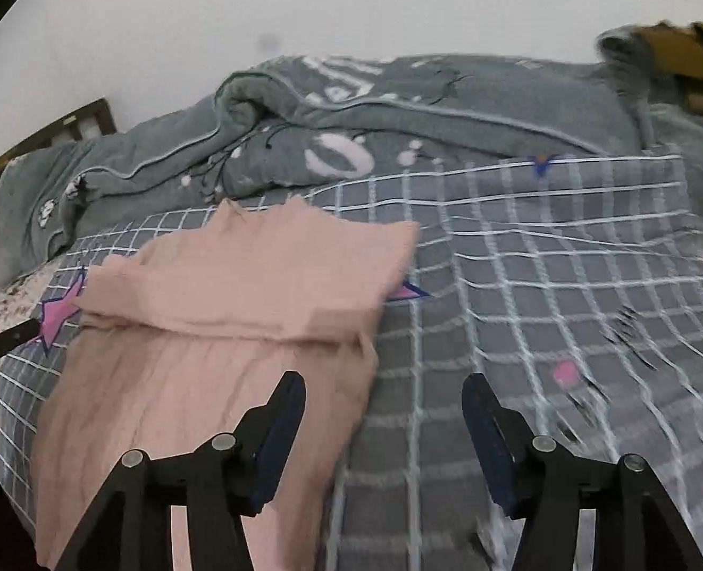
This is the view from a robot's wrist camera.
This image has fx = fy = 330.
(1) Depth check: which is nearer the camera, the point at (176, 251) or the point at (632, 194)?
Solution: The point at (632, 194)
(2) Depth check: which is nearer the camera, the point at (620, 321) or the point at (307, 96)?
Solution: The point at (620, 321)
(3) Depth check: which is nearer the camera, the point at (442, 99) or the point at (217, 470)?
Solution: The point at (217, 470)
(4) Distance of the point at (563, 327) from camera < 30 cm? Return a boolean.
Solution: True
